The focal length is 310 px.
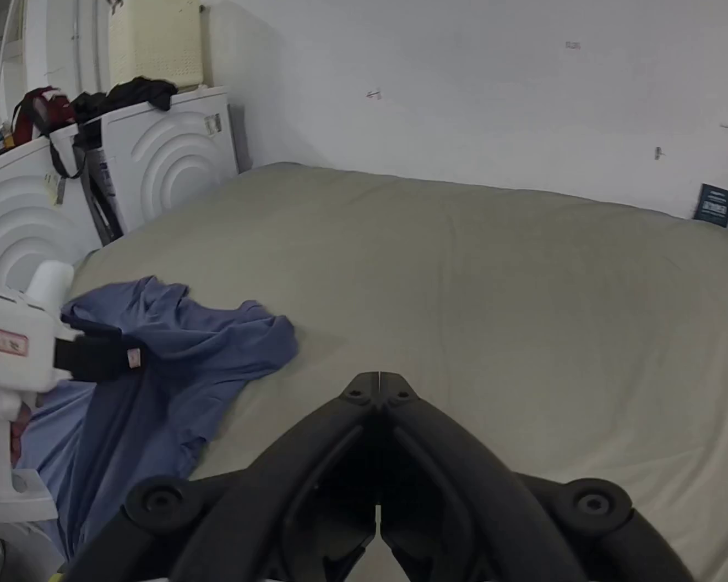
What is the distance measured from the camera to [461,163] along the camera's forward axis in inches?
36.77

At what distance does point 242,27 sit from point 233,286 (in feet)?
3.88

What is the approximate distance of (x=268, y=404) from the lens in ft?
1.08

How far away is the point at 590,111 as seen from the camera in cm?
66.0

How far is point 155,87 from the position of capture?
0.74 meters

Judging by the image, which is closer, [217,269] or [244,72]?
[217,269]

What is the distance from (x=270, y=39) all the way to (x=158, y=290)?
1.06 metres

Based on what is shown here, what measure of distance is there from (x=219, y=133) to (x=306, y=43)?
48.4 centimetres

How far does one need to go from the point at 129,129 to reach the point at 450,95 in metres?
1.02

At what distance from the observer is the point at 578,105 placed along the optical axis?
0.67m

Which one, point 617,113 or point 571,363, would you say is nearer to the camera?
point 571,363

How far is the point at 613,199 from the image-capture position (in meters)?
0.77

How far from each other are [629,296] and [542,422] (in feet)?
1.02

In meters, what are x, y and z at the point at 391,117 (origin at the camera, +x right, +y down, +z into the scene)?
(0.090, -0.582, 0.939)

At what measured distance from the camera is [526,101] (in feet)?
2.40

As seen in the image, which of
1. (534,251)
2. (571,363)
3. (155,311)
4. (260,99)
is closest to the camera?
(571,363)

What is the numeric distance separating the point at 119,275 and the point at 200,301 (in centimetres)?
26.4

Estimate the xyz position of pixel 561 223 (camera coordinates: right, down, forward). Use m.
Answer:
(0.464, -0.144, 0.625)

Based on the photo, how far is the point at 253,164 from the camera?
1.30m

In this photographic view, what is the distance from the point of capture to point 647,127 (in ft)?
1.95

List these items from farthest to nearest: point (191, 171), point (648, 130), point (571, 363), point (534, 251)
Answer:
point (191, 171), point (648, 130), point (534, 251), point (571, 363)

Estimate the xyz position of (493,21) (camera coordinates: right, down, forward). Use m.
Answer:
(0.377, -0.776, 0.621)
